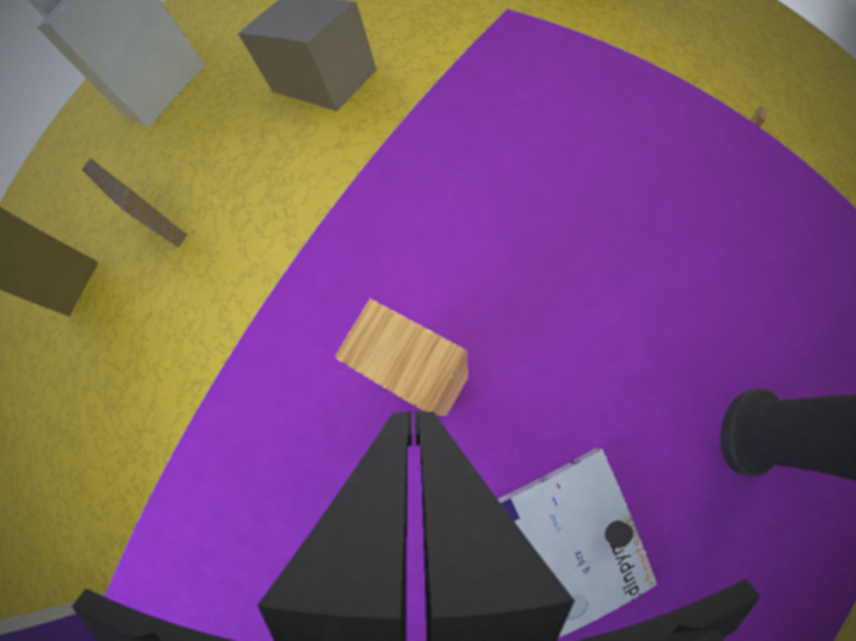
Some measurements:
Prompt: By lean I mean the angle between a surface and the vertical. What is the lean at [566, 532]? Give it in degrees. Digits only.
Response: 90

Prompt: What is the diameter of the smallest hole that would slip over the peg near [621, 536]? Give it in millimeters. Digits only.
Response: 22

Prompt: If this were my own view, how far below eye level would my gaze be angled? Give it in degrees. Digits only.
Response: 75

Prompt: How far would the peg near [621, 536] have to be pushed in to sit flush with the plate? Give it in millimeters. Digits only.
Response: 14

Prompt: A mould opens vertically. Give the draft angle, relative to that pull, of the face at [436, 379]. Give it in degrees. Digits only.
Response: 90

